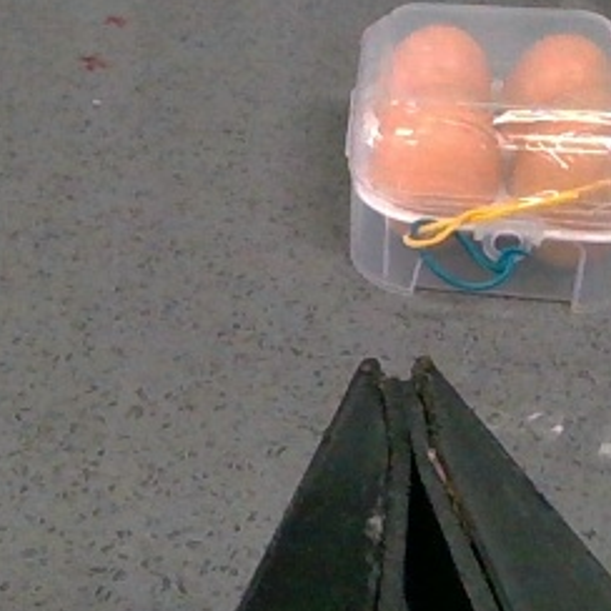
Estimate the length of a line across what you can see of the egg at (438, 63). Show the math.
Real span ≈ 3.6 cm
Edge pixels: (389, 63), (487, 63)
Span in the image = 487 - 389 = 98 px
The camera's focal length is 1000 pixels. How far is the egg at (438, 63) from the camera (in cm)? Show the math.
Depth = focal length · real span / span in the image = 1000 · 3.6 / 98 = 36.7 cm
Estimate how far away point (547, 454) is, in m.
0.28
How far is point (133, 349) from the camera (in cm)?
30.2
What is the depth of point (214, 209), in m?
0.37
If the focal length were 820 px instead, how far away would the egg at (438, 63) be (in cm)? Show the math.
Depth = focal length · real span / span in the image = 820 · 3.6 / 98 = 30.1 cm
